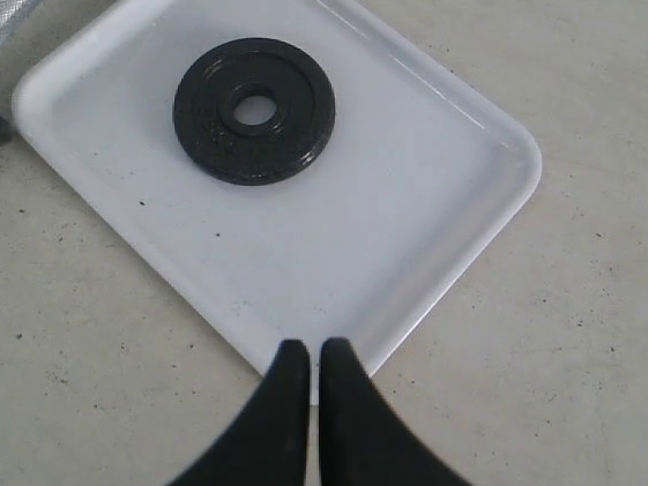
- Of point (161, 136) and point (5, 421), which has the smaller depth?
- point (5, 421)
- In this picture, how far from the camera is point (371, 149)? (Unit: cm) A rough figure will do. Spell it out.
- thirty-three centimetres
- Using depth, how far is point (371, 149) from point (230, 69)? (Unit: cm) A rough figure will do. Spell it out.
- nine centimetres
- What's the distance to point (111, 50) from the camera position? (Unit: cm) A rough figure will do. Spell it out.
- thirty-five centimetres
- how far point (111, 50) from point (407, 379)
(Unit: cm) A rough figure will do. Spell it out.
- twenty-six centimetres
